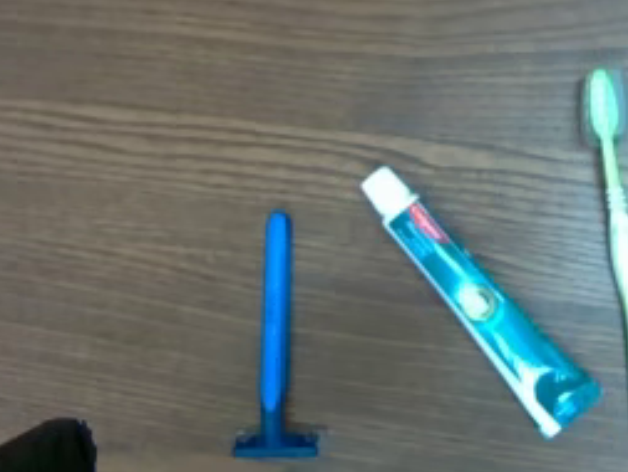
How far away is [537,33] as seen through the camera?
380 mm

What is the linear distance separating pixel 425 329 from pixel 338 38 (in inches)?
5.92

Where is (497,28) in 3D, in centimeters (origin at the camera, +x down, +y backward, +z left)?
(-10.2, -38.6, -9.0)

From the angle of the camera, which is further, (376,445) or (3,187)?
(3,187)

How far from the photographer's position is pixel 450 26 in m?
0.392

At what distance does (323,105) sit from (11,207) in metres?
0.166

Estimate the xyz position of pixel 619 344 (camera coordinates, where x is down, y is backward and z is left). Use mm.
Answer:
(52, -362, -142)

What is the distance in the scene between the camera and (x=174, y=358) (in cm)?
41.9

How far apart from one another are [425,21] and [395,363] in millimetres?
168

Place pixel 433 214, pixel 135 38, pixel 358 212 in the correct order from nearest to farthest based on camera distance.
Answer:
1. pixel 433 214
2. pixel 358 212
3. pixel 135 38

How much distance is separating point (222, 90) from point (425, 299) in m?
0.146

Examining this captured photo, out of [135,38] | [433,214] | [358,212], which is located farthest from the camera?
[135,38]

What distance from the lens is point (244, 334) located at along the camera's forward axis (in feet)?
1.346

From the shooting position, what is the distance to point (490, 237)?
38.1cm

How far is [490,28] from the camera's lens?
38.7 cm

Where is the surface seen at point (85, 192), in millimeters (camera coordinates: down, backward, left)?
(-23, -436, 110)

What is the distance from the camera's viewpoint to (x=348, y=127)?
15.84 inches

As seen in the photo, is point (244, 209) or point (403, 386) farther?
point (244, 209)

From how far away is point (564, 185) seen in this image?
14.68 inches

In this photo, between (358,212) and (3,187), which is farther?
(3,187)

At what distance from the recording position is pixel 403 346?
1.278 ft

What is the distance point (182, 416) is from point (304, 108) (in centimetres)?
15.9

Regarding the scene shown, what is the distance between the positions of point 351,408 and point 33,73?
236 mm
